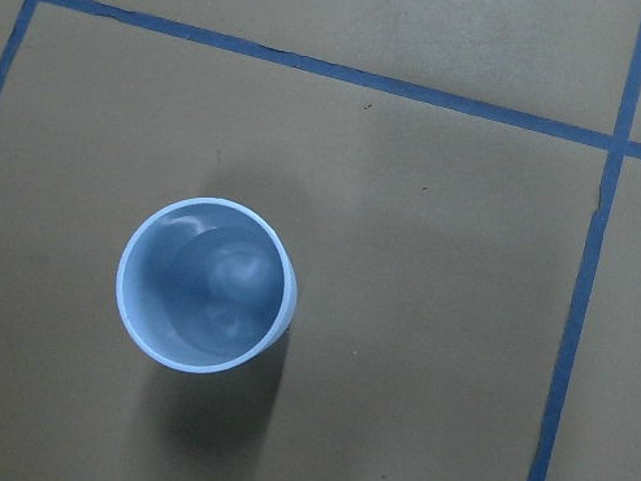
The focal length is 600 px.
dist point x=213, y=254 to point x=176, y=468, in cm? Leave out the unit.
13.0
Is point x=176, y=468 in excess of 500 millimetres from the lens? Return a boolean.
false
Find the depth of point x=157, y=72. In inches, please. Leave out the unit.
15.7
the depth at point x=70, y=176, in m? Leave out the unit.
0.393
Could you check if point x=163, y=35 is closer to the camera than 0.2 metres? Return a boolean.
false
